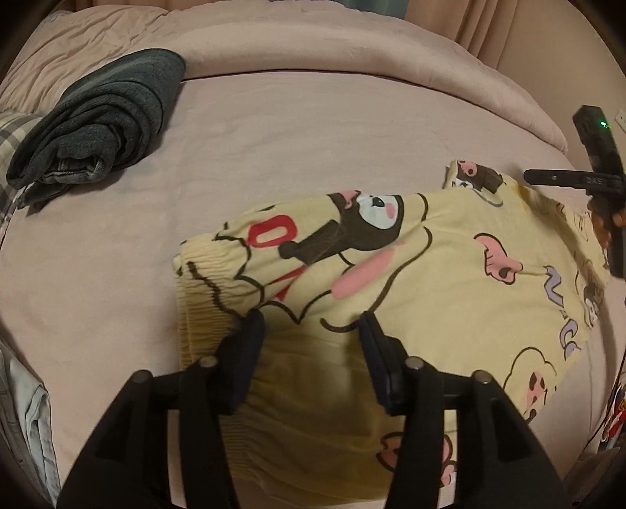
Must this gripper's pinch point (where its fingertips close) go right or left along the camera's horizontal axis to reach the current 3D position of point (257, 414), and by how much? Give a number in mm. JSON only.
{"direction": "left", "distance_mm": 27}

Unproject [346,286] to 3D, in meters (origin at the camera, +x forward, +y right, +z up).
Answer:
(0.131, 0.018, -0.016)

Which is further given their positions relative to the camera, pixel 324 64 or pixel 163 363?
pixel 324 64

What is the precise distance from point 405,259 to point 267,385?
107 mm

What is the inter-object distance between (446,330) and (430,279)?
0.110ft

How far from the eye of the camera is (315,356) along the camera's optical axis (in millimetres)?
113

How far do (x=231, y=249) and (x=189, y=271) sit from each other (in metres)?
0.027

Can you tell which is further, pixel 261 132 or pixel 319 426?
pixel 261 132

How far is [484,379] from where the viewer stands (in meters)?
0.065

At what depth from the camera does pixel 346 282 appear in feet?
0.432

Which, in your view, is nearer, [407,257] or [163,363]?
[163,363]

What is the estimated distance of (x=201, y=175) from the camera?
0.163 meters

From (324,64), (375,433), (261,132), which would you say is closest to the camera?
(375,433)

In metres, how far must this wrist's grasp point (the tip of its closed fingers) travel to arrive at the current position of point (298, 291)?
0.018

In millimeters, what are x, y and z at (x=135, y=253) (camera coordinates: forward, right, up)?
(127, -116, 2)

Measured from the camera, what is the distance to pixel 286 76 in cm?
26.7

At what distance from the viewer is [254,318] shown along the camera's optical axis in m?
0.102

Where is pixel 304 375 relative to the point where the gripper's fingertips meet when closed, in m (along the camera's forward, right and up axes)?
(-0.022, -0.004, -0.023)

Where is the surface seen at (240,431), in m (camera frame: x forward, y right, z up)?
(0.089, -0.035, -0.083)

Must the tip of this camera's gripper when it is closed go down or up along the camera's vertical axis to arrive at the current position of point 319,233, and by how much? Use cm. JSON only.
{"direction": "up", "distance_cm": 4.8}

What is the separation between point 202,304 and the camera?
116 millimetres

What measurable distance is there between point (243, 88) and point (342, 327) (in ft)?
0.952

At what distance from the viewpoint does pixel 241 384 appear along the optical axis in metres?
0.075

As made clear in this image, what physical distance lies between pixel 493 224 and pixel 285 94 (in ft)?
0.845

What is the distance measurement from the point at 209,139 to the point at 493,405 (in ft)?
0.828

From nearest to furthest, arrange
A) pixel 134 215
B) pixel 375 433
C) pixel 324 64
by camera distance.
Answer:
pixel 375 433, pixel 134 215, pixel 324 64

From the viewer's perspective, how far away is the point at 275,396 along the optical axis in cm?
10.3
